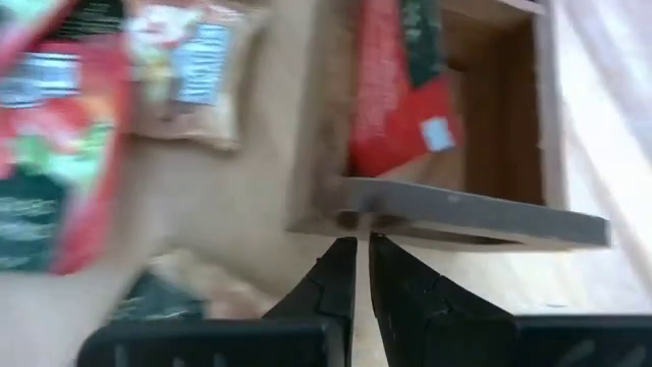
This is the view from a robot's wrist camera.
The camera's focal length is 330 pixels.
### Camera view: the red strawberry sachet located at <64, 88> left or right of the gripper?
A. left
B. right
A

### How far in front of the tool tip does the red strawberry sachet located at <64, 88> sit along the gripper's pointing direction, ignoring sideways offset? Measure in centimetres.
1.2 cm

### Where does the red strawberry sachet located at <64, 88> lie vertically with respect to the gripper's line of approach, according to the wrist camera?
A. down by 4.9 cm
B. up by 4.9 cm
B

